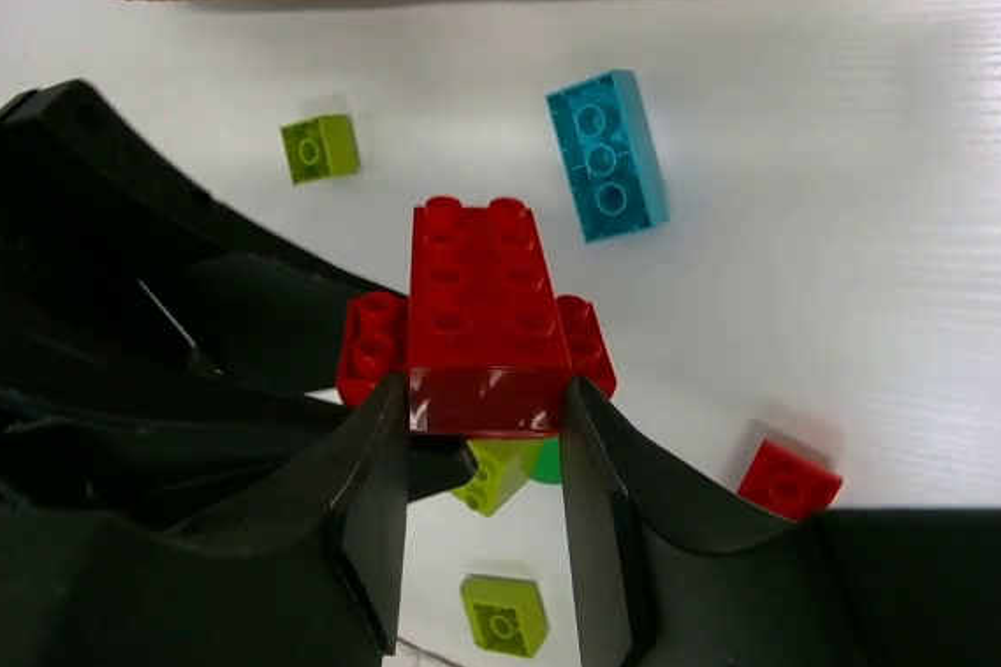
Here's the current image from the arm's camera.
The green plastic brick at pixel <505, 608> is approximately 0.044m in width.
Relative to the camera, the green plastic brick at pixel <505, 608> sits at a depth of 0.365m.
